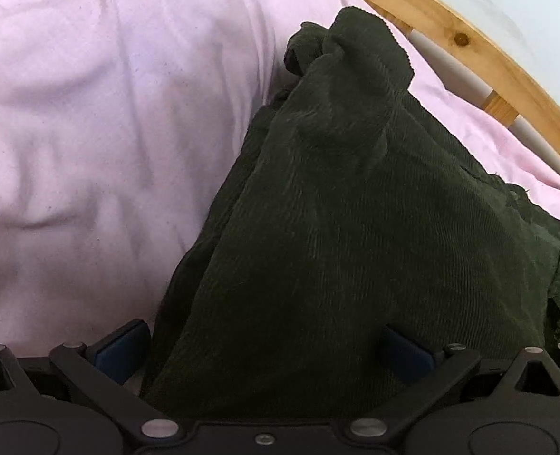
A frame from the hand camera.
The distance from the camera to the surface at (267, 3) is 21.3 centimetres.
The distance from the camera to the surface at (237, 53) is 17.8 centimetres.
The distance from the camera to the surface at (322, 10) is 27.0 centimetres.
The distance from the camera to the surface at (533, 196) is 37.5 centimetres.
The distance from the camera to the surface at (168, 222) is 13.2 centimetres.
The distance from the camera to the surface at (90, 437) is 4.8 centimetres.
